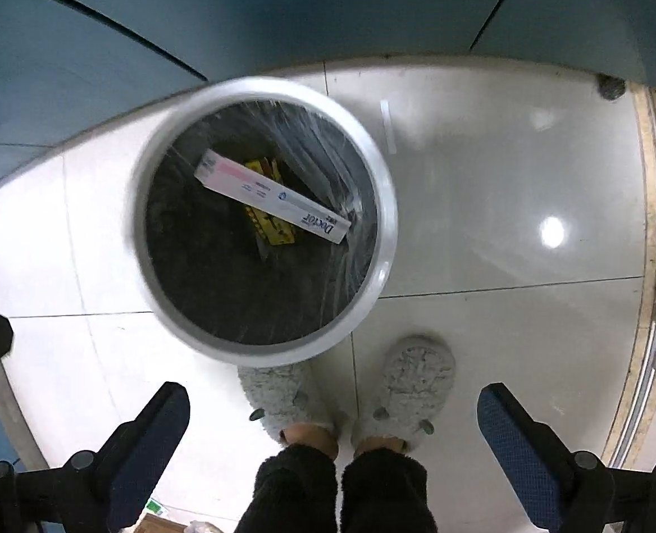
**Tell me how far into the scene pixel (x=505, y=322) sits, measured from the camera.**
52.6 cm.

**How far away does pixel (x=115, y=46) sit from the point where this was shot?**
24.1 cm.

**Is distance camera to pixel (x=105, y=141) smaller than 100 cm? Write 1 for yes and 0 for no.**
1

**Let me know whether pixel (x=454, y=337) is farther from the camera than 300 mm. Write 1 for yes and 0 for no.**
1

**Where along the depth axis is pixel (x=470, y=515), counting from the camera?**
61.6 cm.

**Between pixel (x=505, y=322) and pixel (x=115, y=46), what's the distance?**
66.1 cm.

